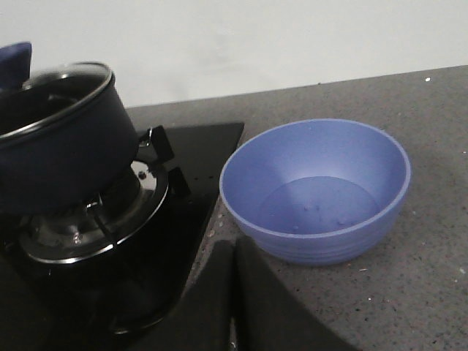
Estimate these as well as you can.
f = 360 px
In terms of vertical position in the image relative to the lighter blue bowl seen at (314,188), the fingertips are further down.
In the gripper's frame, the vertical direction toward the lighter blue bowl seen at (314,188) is down.
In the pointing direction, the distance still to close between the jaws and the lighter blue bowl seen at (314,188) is 0.222 metres.
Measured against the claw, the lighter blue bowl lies right.
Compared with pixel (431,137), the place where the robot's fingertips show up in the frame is lower.
